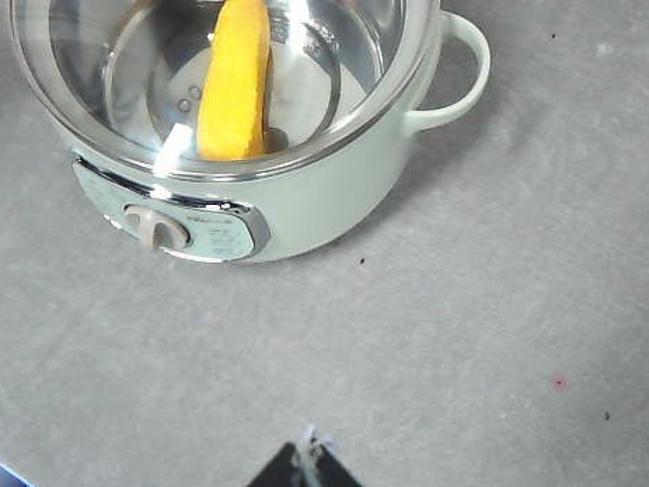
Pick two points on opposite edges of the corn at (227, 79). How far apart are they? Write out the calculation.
Actual span ≈ 3.8 cm
Endpoints: (205, 78), (266, 82)
Span in pixels = √((266 - 205)² + (82 - 78)²) = 61 px
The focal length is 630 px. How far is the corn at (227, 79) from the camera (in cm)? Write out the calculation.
Depth = focal length · actual span / span in pixels = 630 · 3.8 / 61 = 39.2 cm
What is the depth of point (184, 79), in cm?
46.2
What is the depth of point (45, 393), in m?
0.43
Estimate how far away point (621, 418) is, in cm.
42.3
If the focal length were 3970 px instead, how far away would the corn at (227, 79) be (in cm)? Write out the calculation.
Depth = focal length · actual span / span in pixels = 3970 · 3.8 / 61 = 247.3 cm
